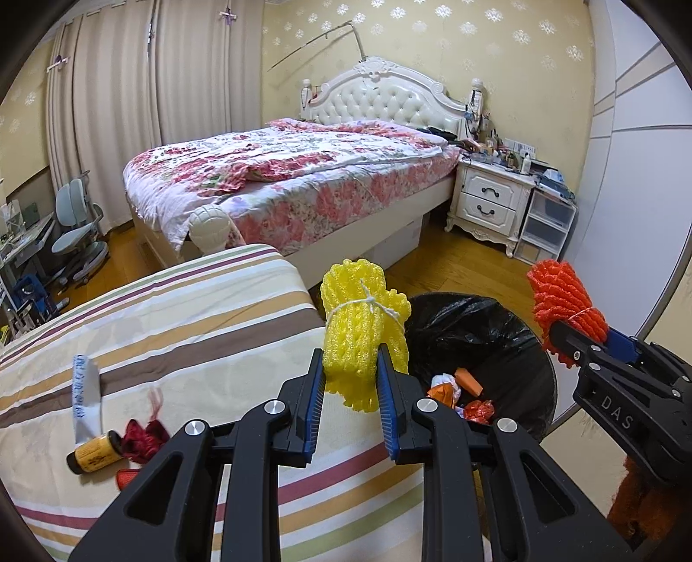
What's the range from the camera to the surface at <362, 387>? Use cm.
10.7
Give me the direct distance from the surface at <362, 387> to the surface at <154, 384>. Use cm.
19.6
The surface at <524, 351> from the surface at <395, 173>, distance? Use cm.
87.8
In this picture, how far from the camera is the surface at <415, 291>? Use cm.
128.2
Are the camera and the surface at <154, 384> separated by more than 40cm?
no
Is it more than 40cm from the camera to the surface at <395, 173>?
yes
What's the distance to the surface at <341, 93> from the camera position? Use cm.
203.3
